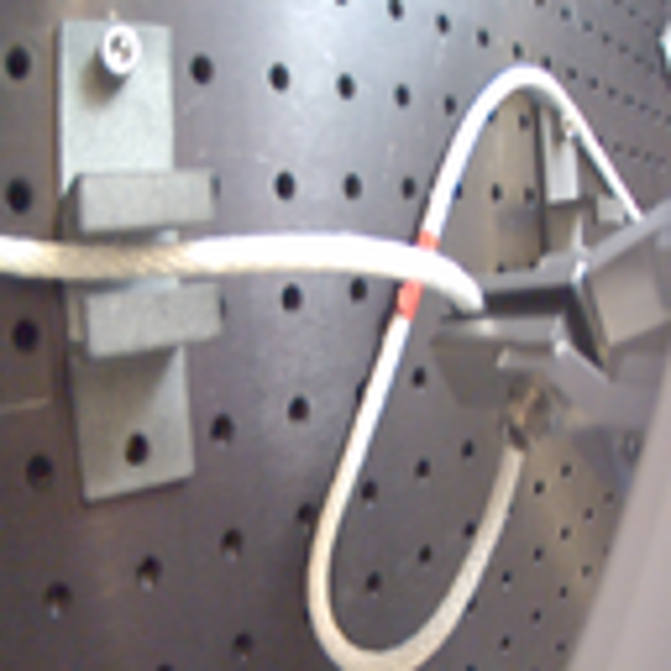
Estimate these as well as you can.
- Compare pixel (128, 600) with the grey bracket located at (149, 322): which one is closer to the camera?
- Comparing how far pixel (128, 600) and the grey bracket located at (149, 322) are from the camera, the nearer is the grey bracket located at (149, 322).
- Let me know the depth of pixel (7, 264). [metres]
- The distance between the lens and pixel (7, 264) is 0.107 metres.
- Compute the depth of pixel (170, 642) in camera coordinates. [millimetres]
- The distance between the lens and pixel (170, 642) is 138 millimetres.
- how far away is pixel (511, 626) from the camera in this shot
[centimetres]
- Relative to the camera, pixel (511, 626) sits at a depth of 23.1 centimetres.
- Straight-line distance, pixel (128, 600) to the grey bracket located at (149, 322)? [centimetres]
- The direct distance between pixel (128, 600) and the grey bracket located at (149, 322) works out to 6.1 centimetres.
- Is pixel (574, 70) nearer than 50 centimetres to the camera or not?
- Yes
